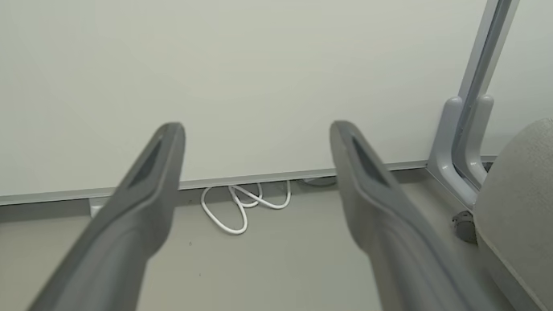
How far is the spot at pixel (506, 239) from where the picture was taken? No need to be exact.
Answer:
Close to 61 centimeters.
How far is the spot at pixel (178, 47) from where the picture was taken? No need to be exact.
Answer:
Close to 63 centimeters.
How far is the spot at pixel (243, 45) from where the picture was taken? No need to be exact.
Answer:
Close to 65 centimeters.
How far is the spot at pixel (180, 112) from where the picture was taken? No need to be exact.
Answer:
Close to 70 centimeters.
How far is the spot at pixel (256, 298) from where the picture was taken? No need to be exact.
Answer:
Close to 68 centimeters.
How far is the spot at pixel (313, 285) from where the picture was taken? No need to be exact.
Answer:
Close to 71 centimeters.
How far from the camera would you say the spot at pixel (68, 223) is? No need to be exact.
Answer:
Roughly 78 centimeters.
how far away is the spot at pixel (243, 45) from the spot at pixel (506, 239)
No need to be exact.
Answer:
Estimated: 51 centimeters.
